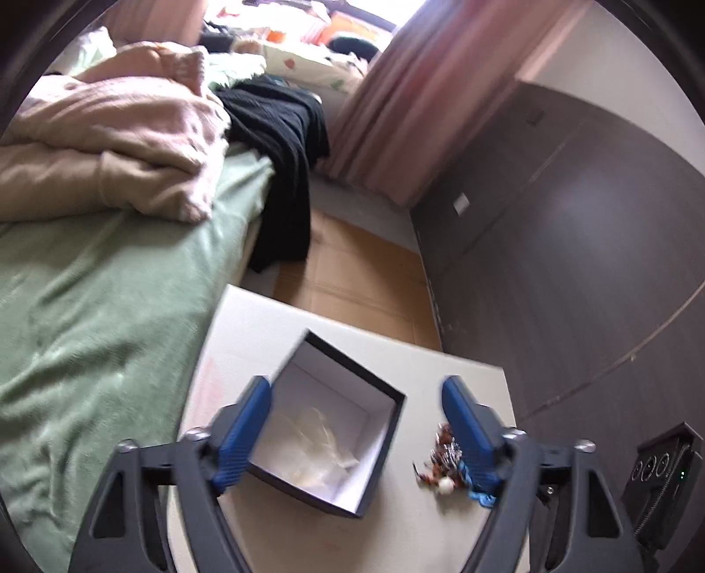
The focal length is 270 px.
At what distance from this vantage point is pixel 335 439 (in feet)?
0.732

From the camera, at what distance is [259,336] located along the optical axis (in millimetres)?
249

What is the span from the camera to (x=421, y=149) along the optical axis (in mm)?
1272

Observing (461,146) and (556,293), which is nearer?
(556,293)

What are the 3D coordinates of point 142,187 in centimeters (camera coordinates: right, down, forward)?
(-24.3, -13.6, 21.8)

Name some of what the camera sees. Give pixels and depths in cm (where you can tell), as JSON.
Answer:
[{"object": "clear plastic bag", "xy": [317, 450]}, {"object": "open black box", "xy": [335, 423], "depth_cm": 23.3}, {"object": "dark wardrobe", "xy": [573, 243], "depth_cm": 60.8}, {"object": "white table", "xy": [397, 542]}, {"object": "green sheet", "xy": [88, 309]}, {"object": "pink blanket", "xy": [119, 146]}]

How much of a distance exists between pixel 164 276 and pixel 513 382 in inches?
34.12

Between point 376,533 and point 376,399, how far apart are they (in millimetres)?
133

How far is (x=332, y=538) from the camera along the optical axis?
0.164 metres

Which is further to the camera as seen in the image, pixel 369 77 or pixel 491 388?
pixel 369 77

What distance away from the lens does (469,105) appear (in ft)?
3.375

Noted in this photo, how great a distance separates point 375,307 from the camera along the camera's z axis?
1.012m

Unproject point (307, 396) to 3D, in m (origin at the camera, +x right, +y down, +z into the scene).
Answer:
(-0.043, 0.082, 0.238)

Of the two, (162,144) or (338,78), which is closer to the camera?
(162,144)

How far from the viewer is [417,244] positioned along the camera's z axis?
58.17 inches

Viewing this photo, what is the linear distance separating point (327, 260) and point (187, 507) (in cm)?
102.9

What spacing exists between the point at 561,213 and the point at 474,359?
598 millimetres

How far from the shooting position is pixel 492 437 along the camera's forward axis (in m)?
0.072
